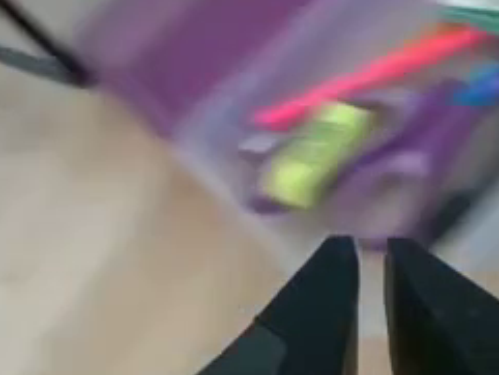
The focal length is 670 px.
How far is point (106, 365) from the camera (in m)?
0.27
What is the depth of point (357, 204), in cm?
26.0
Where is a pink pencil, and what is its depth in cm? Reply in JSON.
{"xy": [439, 46], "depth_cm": 28.6}
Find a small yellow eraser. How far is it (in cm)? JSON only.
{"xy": [326, 146], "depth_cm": 26.4}
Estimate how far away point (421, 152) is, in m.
0.26
